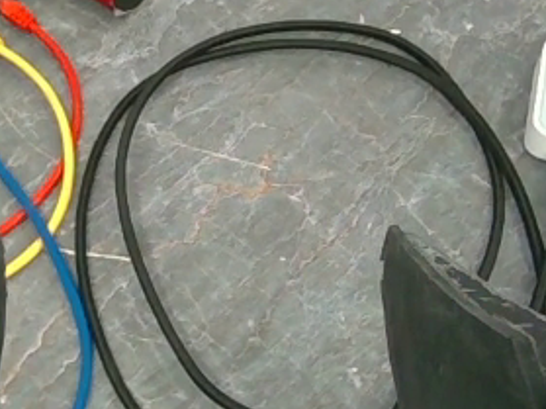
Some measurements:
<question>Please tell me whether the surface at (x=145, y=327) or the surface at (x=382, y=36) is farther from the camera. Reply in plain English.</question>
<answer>Farther: the surface at (x=382, y=36)</answer>
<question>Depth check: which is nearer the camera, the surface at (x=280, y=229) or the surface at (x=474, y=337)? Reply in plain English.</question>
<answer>The surface at (x=474, y=337), it seems.</answer>
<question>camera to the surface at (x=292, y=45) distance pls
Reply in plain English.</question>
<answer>Approximately 520mm.</answer>
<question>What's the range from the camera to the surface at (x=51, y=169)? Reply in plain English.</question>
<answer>Somewhere near 500mm.</answer>
